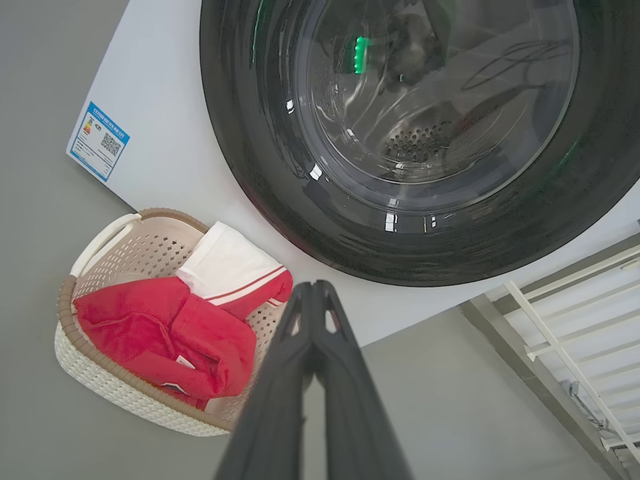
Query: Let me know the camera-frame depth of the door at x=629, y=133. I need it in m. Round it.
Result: 0.29
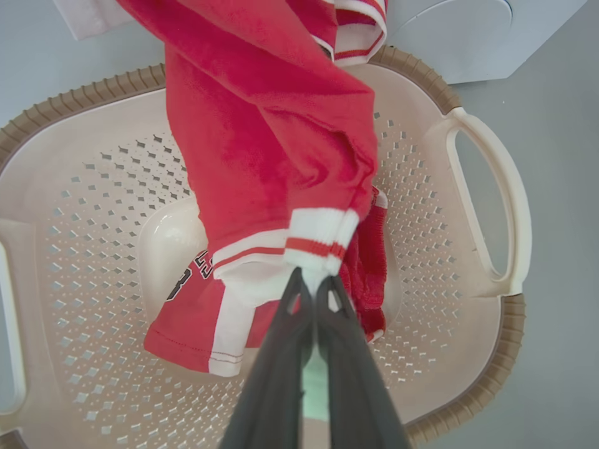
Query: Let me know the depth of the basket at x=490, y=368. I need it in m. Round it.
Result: 0.16
